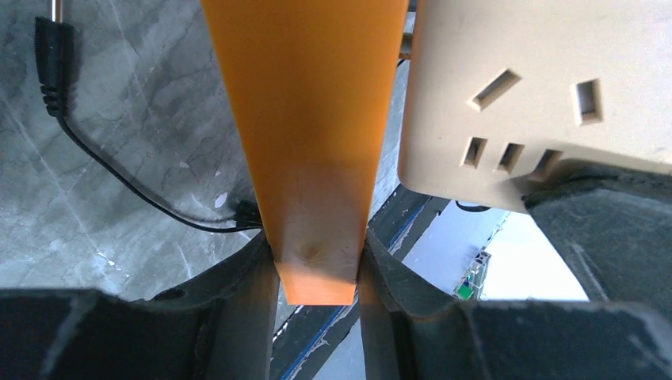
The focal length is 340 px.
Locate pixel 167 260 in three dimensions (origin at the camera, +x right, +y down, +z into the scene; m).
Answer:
(-0.078, 0.032, 0.159)

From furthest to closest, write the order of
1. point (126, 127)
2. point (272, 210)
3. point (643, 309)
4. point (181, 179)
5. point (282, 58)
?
point (181, 179) → point (126, 127) → point (272, 210) → point (282, 58) → point (643, 309)

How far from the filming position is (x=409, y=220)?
0.351 meters

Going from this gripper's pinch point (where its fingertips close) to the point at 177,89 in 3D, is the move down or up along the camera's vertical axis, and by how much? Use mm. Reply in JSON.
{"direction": "up", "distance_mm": 56}

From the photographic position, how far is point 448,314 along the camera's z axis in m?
0.039

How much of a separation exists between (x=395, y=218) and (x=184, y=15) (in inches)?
9.90

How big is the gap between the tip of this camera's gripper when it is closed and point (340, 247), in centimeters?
3.3

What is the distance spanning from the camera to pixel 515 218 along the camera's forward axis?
0.872 meters

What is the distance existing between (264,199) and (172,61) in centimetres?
7.0

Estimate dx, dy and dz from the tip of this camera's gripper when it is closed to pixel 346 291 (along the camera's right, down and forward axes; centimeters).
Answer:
(1.1, 2.7, 0.2)

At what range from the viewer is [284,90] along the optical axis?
6.5 centimetres

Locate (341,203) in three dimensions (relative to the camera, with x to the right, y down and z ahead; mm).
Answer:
(2, 3, 95)

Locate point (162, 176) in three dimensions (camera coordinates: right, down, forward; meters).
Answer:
(-0.070, -0.007, 0.139)

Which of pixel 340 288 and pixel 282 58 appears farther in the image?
pixel 340 288

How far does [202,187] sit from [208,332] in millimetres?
109

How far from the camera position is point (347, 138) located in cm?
7.5

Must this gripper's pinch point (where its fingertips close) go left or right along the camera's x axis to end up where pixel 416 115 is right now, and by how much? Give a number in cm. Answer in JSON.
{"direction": "right", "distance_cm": 2.1}

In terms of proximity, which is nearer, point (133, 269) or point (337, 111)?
point (337, 111)

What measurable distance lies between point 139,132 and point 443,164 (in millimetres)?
111

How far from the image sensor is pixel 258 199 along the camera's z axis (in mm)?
94

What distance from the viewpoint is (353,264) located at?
0.422 feet

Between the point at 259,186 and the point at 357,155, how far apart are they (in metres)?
0.027

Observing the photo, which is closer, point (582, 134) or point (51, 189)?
point (582, 134)

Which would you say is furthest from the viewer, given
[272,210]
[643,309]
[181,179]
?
[181,179]

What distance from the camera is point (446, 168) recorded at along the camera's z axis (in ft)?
0.227

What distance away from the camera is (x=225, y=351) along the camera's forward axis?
0.218 feet
